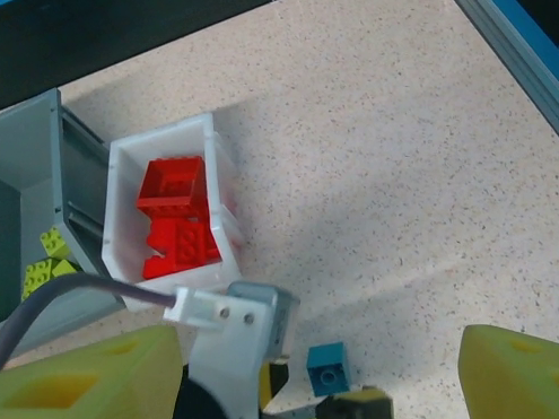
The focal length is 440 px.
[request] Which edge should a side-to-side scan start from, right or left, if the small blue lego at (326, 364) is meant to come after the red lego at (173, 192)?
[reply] left
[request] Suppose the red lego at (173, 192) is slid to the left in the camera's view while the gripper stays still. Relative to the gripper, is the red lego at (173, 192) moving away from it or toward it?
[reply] away from it
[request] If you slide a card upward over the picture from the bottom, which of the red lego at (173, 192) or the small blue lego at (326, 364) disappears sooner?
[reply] the small blue lego
